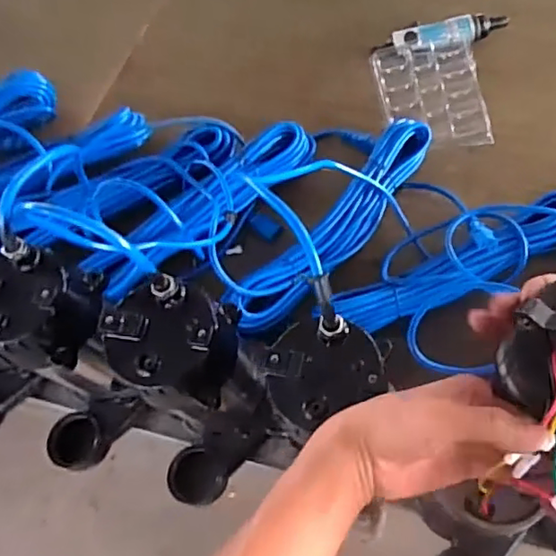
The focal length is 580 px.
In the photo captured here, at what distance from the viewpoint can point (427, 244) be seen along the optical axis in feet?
2.280

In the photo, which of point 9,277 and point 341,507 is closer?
point 341,507

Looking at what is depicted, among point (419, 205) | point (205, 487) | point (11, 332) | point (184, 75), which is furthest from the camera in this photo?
point (184, 75)

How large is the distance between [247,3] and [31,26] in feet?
1.380

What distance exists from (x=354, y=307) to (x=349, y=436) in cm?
28.8

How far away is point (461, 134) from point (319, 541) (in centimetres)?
57.6

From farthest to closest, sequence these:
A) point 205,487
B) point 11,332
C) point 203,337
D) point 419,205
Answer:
1. point 419,205
2. point 205,487
3. point 11,332
4. point 203,337

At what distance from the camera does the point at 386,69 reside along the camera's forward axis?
0.786m

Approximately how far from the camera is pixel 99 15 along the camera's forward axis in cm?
102.9

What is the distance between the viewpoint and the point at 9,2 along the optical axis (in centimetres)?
107.4

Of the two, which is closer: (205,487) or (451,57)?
(205,487)

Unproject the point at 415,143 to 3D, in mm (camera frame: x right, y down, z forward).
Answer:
(178, -173, 718)

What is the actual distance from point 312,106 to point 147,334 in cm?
49.3

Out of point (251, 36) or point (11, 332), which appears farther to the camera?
point (251, 36)

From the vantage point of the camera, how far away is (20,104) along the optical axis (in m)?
0.855

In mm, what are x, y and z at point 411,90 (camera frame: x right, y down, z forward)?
(186, -263, 773)

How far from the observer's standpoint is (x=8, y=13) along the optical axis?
41.90 inches

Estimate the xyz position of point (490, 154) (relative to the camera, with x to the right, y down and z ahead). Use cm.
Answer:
(29.1, -16.9, 75.1)

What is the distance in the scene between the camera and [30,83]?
847mm

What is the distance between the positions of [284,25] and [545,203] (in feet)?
1.585

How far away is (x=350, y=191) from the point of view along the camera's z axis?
694 mm

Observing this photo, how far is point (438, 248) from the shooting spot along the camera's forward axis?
2.278 ft

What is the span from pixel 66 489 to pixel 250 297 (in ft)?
3.394
